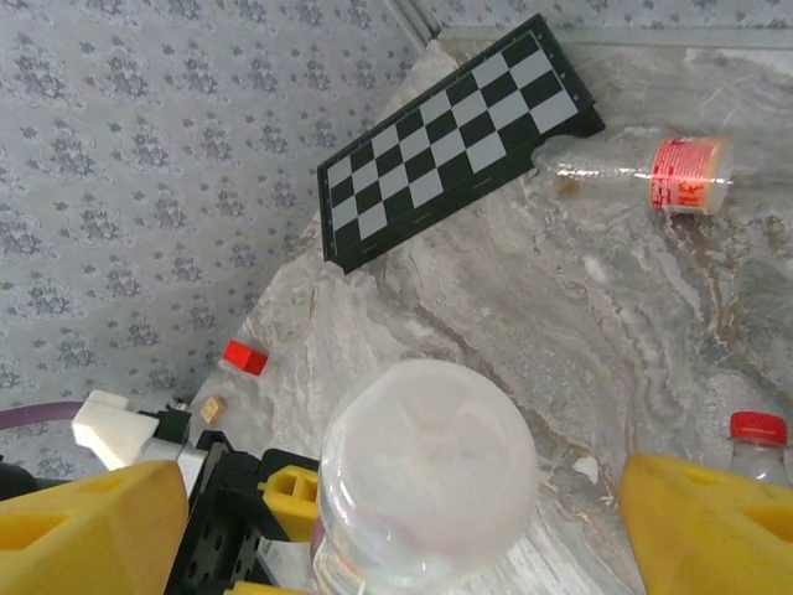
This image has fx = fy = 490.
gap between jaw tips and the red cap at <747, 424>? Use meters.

0.310 metres

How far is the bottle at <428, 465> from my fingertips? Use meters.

0.030 metres

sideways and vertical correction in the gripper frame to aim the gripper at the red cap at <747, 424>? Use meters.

right 0.222 metres, down 0.131 metres

